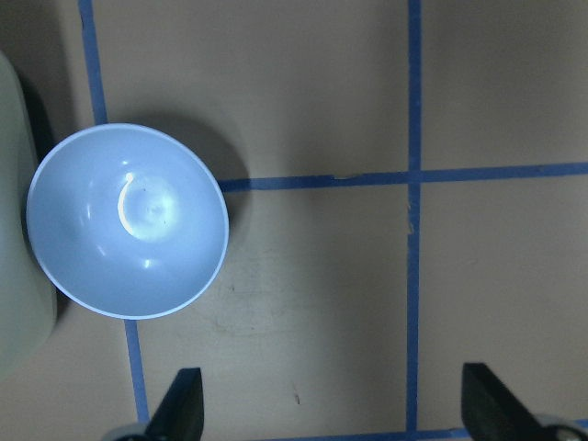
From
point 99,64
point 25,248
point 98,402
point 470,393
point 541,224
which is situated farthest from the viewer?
point 98,402

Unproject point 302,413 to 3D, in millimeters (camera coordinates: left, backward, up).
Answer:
(-6, -382, -172)

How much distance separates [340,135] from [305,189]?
50 millimetres

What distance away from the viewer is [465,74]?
0.322 m

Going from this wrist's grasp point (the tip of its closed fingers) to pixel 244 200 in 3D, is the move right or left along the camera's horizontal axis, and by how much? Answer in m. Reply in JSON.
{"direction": "left", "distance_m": 0.053}

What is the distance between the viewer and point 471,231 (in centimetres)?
34.9

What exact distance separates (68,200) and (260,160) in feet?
0.467

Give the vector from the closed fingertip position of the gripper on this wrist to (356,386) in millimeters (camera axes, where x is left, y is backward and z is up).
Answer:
(-41, -217, -88)

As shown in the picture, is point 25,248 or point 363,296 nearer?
point 25,248

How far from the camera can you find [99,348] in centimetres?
36.3

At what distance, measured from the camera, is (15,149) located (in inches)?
11.27

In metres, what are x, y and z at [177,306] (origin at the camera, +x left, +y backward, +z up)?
(0.084, -0.300, -0.059)

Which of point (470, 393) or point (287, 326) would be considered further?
point (287, 326)

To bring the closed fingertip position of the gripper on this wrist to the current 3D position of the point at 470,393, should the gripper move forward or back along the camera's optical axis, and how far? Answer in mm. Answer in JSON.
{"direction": "back", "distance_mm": 22}

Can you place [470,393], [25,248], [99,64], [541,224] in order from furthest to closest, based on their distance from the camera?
[541,224], [99,64], [25,248], [470,393]

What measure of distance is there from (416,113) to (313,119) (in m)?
0.079

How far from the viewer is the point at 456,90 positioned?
324mm

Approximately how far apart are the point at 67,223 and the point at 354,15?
0.259 metres

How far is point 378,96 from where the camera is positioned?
32.4 cm

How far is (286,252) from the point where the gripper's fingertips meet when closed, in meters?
0.193

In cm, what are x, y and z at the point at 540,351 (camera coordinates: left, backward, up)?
(-21.5, -37.5, -11.4)

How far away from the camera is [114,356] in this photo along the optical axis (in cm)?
36.5

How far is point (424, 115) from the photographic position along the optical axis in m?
0.328

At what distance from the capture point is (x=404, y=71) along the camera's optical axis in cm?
32.0

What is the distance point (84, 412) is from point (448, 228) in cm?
35.2

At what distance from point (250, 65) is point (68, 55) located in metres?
0.133

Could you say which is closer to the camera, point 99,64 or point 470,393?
point 470,393
